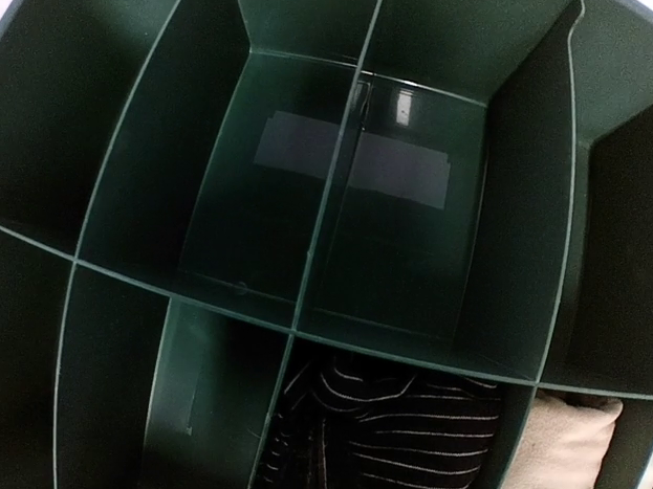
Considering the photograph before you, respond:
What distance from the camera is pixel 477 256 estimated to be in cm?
13.7

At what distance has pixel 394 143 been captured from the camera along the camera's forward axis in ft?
0.485

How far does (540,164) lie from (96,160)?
0.184m

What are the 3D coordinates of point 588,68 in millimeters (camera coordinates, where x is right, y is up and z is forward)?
(98, 66, 99)

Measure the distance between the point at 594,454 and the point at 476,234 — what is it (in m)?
0.100

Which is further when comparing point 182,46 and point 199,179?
point 199,179

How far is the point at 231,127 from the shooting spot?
0.489ft

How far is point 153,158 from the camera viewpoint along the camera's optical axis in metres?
0.104

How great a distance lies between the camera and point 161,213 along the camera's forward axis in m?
0.119

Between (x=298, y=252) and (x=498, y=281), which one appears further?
(x=298, y=252)

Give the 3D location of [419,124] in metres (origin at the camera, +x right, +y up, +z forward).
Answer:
(0.041, 0.053, 0.149)

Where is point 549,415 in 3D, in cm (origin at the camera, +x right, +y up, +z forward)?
(6.7, -5.1, 8.6)

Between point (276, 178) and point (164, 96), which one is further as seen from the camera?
point (276, 178)

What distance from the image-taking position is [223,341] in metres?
0.139

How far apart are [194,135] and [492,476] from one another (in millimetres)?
149

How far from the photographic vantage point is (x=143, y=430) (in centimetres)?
13.0

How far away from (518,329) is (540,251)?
0.022m

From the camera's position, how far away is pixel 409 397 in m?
0.087

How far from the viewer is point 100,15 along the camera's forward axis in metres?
0.113

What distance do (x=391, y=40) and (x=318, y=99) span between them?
0.042 metres

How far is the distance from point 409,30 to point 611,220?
0.118 meters
